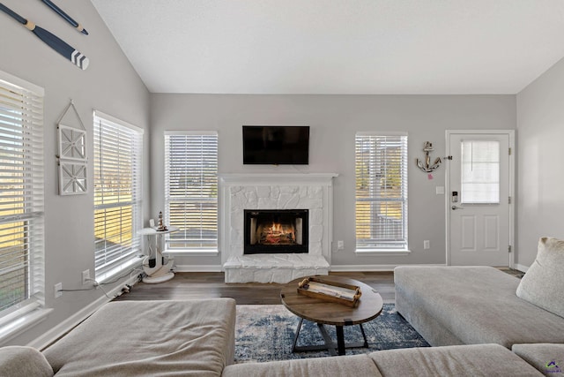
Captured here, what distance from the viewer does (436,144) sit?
3.81 meters

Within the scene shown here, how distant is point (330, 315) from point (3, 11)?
2.97 m

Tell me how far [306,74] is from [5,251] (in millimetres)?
3393

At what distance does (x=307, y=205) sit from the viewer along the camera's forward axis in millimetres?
3730

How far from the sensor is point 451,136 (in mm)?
3812

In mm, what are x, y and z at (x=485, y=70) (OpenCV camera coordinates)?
(2628, -1528, 3340)

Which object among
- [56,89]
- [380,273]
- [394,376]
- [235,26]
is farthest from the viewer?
[380,273]

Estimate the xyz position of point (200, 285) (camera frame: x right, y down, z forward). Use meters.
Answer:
(-1.05, 1.25, 3.32)

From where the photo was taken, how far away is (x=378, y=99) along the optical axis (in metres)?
3.79

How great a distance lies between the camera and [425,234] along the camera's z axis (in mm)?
3850

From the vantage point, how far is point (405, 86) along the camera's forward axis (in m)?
3.64

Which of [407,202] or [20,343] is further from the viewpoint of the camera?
[407,202]

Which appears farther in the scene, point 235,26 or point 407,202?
point 407,202

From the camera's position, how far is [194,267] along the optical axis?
380cm

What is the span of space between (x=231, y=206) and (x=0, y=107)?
2406mm

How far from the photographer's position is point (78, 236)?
248 centimetres

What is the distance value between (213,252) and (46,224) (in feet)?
6.69

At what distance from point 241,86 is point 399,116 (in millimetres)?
2348

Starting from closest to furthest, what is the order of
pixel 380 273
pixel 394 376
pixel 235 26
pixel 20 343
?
pixel 394 376 < pixel 20 343 < pixel 235 26 < pixel 380 273

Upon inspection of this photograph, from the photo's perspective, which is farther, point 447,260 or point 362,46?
point 447,260

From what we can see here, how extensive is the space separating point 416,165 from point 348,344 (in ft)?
9.16

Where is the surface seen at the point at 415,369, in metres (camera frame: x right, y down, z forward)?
(0.58, 0.79, 1.12)

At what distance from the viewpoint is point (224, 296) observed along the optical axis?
118 inches
